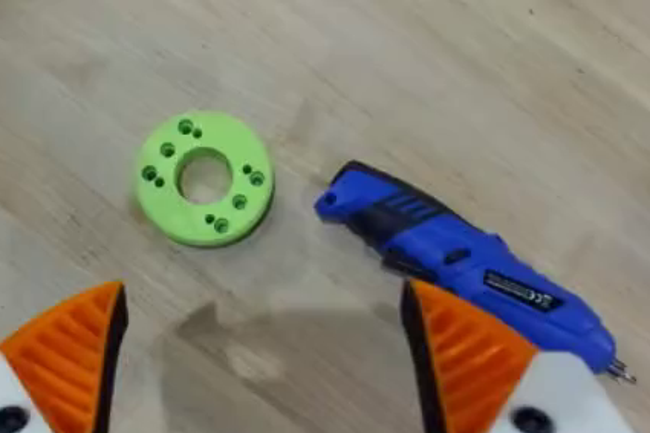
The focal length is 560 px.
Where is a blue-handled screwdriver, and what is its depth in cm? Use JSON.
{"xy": [465, 274], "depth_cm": 33.7}
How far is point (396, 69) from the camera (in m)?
0.391
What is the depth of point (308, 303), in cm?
37.5
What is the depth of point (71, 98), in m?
0.384
